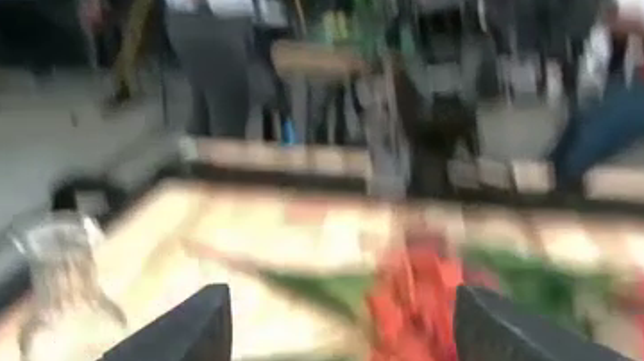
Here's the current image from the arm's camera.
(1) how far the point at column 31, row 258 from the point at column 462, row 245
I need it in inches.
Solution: 18.1
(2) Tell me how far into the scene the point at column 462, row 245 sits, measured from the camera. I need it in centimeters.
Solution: 64.5
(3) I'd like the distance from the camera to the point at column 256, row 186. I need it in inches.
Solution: 31.4
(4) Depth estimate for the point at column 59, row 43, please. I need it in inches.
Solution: 185.7
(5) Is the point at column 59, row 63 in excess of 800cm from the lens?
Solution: no
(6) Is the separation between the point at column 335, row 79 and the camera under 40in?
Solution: no
